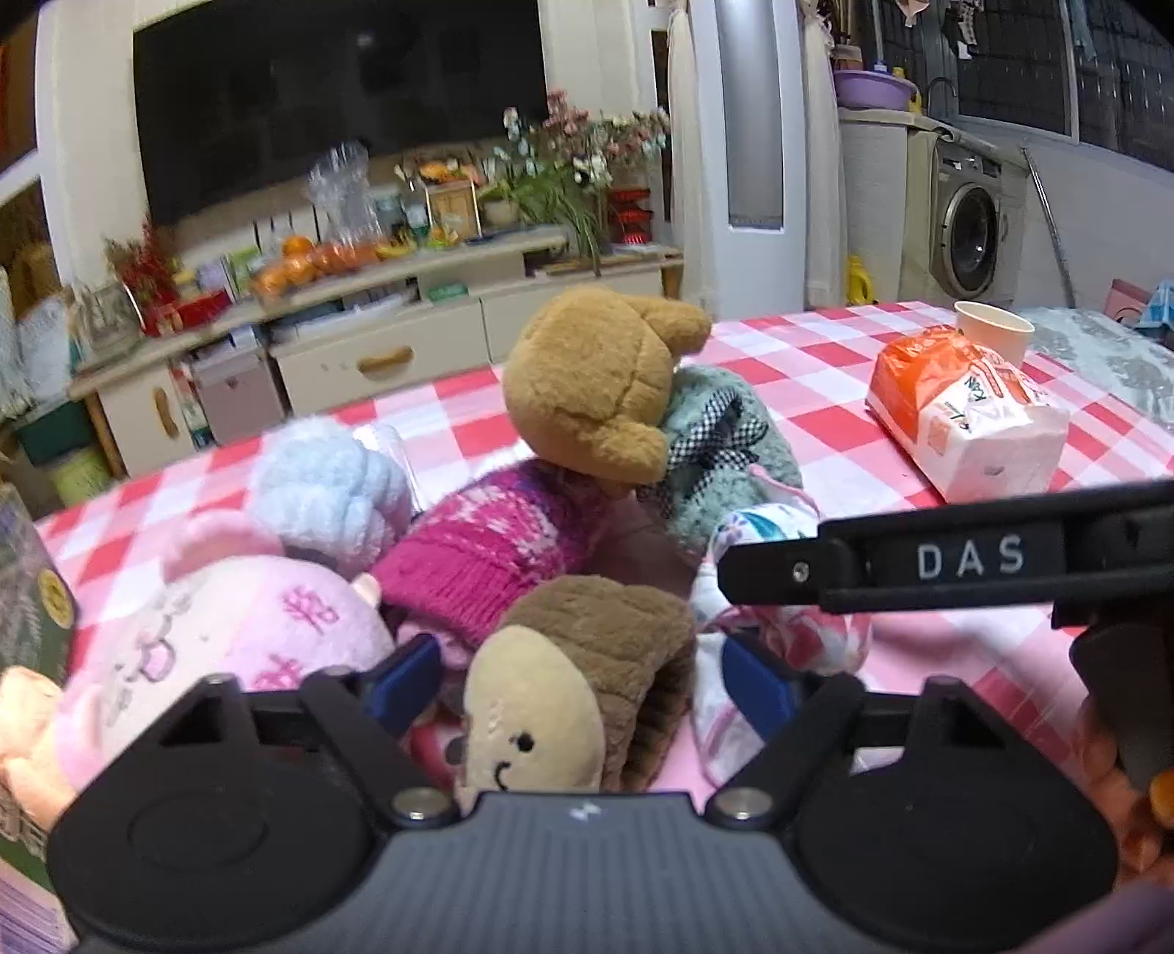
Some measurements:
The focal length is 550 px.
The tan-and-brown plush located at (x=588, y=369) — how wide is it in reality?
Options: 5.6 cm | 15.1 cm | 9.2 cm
5.6 cm
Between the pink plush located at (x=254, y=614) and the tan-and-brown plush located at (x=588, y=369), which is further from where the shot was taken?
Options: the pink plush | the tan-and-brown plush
the tan-and-brown plush
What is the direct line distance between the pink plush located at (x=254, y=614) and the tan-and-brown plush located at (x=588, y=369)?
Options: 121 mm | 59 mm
121 mm
